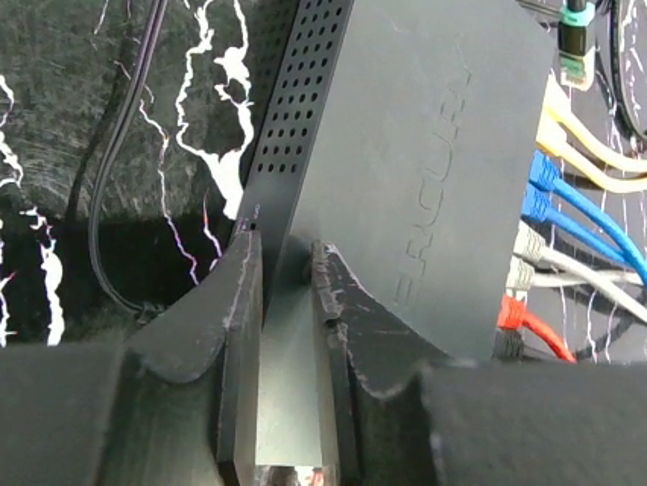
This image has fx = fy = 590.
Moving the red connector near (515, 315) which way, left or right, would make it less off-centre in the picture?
Left.
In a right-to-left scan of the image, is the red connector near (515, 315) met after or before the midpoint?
Before.
